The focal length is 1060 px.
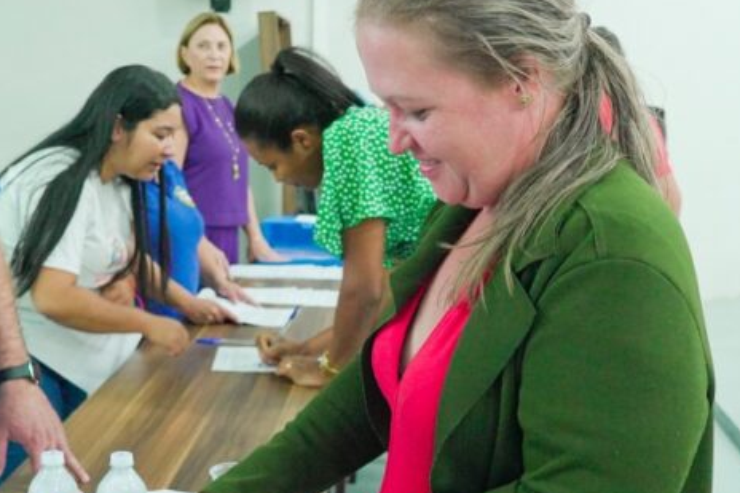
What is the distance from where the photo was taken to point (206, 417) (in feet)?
7.02

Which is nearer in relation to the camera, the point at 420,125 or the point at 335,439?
the point at 420,125

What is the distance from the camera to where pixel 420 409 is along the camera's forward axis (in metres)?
1.06

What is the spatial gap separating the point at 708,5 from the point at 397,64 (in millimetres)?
6247

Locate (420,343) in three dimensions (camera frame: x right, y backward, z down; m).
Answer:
(0.05, -1.13, 0.10)

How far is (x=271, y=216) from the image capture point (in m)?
6.24

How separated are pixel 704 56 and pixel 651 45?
1.20 feet

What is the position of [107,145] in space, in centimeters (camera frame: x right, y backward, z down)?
(-63, -253, -24)

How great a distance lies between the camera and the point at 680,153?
7.01 meters

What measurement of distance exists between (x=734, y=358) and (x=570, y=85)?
472cm

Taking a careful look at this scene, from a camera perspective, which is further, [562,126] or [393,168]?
[393,168]

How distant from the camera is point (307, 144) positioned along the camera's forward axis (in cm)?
250

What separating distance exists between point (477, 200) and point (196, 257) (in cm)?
207

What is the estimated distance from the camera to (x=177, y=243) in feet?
9.46

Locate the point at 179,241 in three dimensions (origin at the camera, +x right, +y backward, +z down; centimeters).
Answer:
(-53, -289, -1)

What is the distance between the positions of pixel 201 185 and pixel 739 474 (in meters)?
2.40

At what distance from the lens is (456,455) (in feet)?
3.22

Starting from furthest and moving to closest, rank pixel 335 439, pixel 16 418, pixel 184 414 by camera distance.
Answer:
pixel 184 414
pixel 16 418
pixel 335 439

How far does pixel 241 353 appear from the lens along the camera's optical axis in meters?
2.64

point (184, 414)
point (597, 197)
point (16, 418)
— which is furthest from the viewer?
point (184, 414)

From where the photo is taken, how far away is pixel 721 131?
701cm

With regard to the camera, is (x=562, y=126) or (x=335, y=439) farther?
(x=335, y=439)

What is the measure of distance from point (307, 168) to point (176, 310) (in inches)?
26.4
